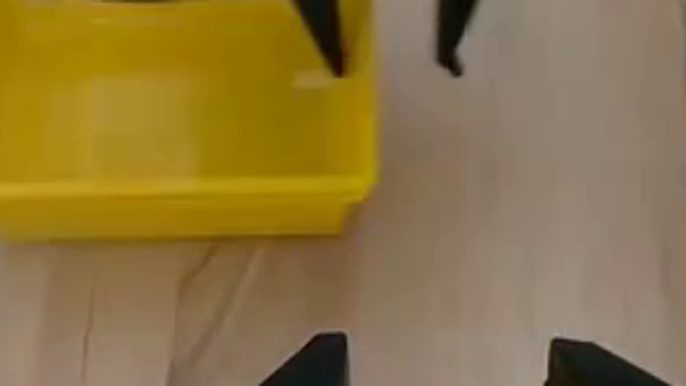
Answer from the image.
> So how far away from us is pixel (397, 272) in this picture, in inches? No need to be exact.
roughly 11 inches
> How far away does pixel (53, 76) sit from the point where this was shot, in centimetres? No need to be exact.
roughly 33 centimetres
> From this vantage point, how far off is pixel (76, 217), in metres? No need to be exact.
roughly 0.27 metres
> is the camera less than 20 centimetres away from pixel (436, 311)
no
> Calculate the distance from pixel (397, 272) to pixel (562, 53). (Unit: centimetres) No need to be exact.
roughly 11 centimetres
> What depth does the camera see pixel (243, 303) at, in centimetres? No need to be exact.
roughly 29 centimetres
